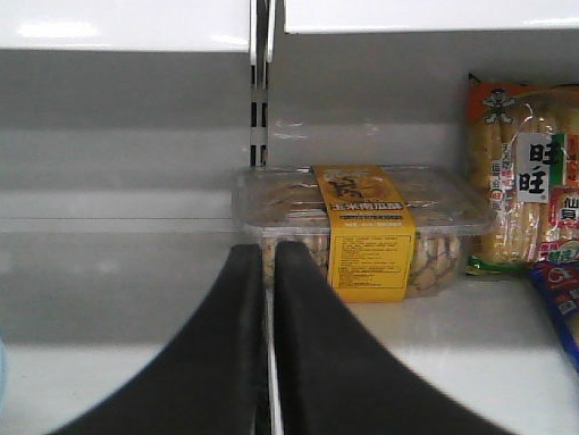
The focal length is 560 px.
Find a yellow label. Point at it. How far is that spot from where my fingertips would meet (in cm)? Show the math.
Where the fingertips would meet: pixel (267, 283), depth: about 12.0 cm
Yellow label: pixel (372, 225), depth: about 48.8 cm
Forward = object depth - fingertip depth = 48.8 - 12.0 = 36.8 cm
Right of the fingertips: about 9.1 cm
Down from the fingertips: about 4.2 cm
Straight-line distance = sqrt(forward^2 + right^2 + down^2) = sqrt(36.8^2 + 9.1^2 + 4.2^2) = 38.1 cm
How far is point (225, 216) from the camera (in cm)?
66.1
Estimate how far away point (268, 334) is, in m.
0.18
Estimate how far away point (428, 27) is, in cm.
23.6
